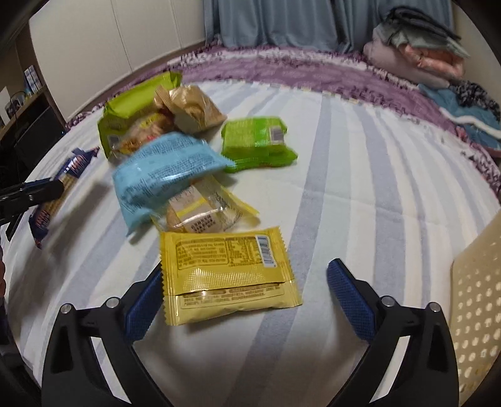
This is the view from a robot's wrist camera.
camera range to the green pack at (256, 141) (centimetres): 16.3
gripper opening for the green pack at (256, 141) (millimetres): 55
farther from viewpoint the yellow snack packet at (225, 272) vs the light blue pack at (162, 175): light blue pack
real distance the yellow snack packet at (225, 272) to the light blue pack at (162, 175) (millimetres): 86
